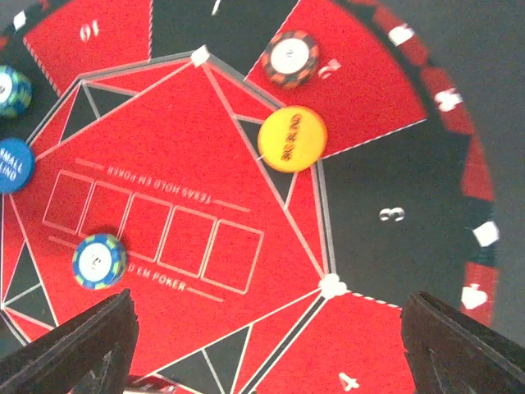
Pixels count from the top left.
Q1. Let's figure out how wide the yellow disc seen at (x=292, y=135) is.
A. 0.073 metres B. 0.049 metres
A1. B

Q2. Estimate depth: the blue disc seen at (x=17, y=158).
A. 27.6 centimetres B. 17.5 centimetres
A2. A

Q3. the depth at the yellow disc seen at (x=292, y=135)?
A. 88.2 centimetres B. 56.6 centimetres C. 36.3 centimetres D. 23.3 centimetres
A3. D

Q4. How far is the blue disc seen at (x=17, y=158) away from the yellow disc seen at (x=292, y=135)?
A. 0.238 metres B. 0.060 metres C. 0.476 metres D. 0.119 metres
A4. A

